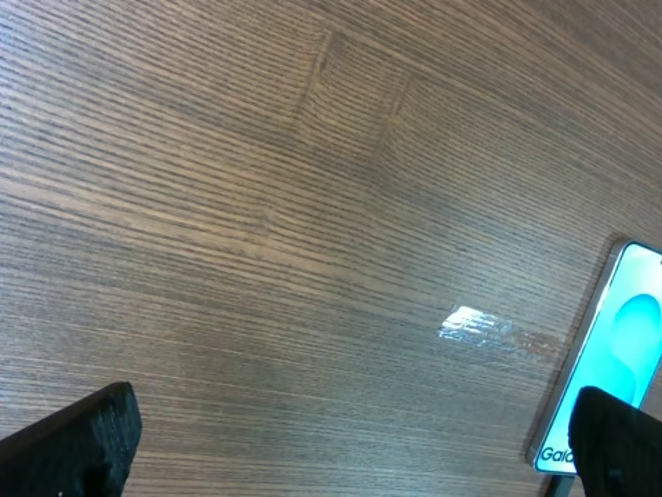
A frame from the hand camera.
i need the depth for the point at 578,424
Report lengths in metres. Roughly is fine.
0.09 metres
Distance of the point at 571,456 from the lens in metres? Roughly is fine.
0.26 metres
Distance of the point at 367,446 from camera < 0.5 metres?
yes
How far back from the lens is the point at 469,467 in metres? Roughly is fine.
0.25 metres
How far back from the lens is the point at 513,262 in metres? Roughly is fine.
0.22 metres
Find the distance between the point at 615,195 and the camera. Report lengths in metres. Roughly is fine.
0.23 metres
